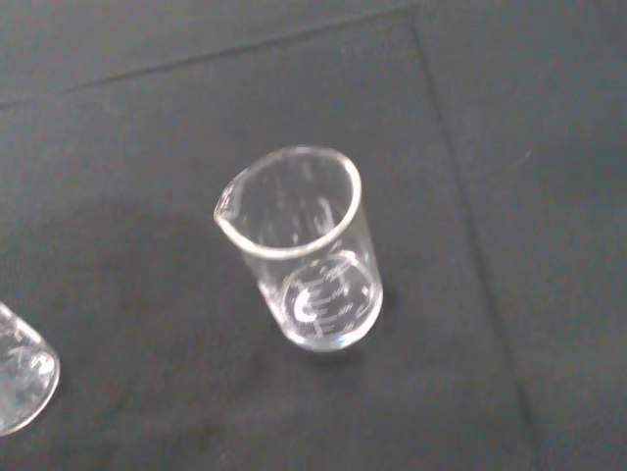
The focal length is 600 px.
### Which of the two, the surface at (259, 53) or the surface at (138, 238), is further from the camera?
surface at (259, 53)

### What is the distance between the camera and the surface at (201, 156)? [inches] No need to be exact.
19

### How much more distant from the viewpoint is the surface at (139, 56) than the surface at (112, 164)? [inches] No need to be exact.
4

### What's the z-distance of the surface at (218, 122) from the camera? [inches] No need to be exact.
19

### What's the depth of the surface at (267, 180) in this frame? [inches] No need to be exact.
12

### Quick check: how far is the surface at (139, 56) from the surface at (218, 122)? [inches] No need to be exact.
6

